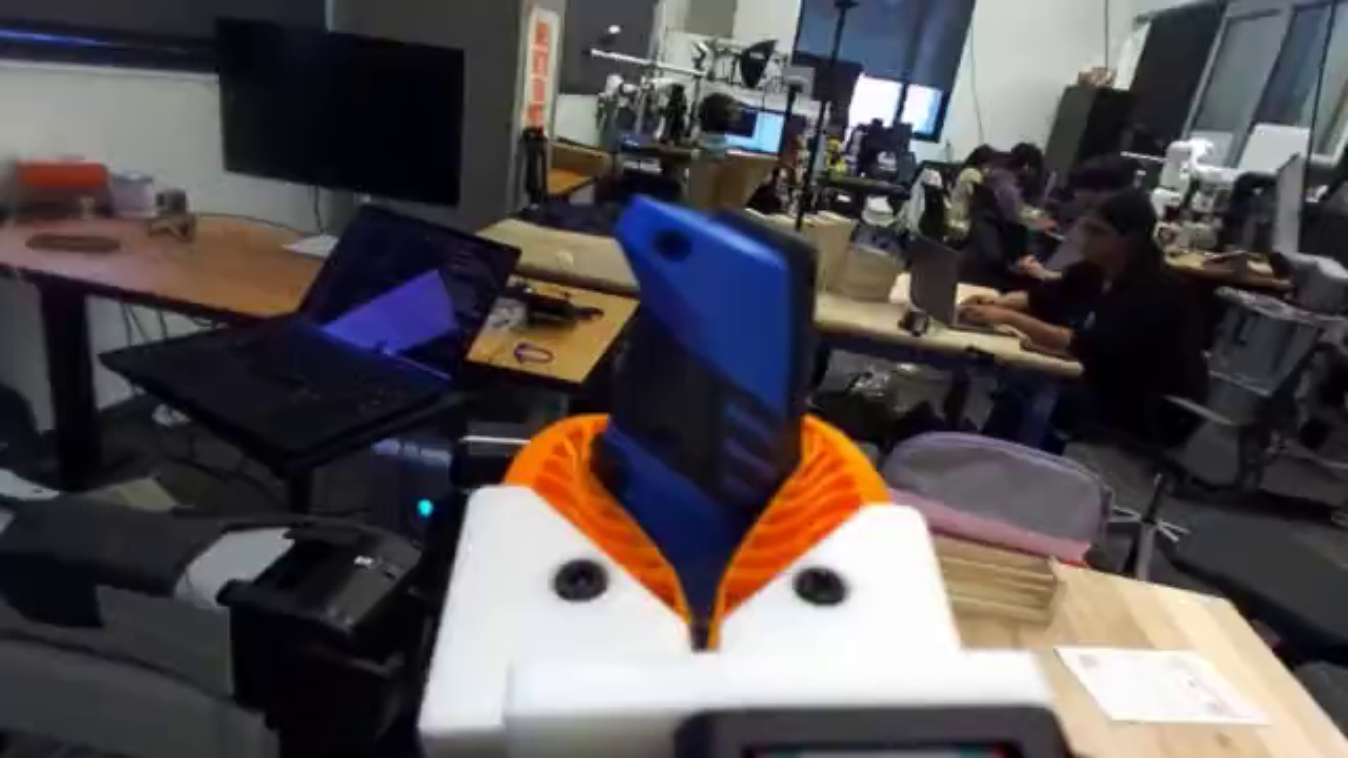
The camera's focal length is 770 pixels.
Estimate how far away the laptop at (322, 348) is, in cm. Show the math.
Real size ≈ 41.2 cm
Endpoints: (199, 420), (504, 245)
Size in pixels = √((504 - 199)² + (420 - 245)²) = 352 px
Depth = focal length · real size / size in pixels = 770 · 41.2 / 352 = 90.1 cm
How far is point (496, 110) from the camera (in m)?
2.723
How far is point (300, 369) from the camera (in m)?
0.928
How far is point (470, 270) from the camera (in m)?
1.031
